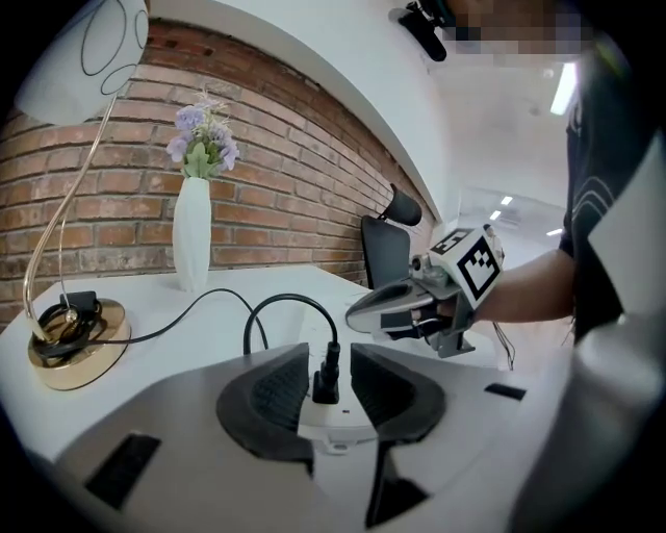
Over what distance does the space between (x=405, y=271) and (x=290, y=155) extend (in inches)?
33.74

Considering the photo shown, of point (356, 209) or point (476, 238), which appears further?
point (356, 209)

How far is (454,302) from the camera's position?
5.70 inches

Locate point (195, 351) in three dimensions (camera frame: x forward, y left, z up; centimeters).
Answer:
(13.3, 15.8, -9.7)

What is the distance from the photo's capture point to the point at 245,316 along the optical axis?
224 millimetres

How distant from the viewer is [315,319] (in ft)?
0.67

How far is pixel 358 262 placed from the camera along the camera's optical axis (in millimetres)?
897

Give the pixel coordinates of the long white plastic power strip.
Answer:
(331, 425)

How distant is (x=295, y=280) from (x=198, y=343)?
0.30m

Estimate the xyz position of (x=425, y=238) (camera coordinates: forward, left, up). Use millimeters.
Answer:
(2011, -1300, 394)

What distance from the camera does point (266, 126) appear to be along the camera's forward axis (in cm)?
35.7

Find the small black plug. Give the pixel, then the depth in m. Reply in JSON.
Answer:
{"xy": [325, 383], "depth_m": 0.098}

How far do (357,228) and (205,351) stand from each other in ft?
2.55

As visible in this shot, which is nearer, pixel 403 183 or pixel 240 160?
pixel 240 160

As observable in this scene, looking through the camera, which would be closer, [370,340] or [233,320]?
[370,340]

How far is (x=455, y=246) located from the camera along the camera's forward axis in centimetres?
15.0

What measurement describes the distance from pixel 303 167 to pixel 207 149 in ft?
1.17

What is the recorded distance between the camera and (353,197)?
2.346 feet

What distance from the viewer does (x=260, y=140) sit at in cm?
36.1
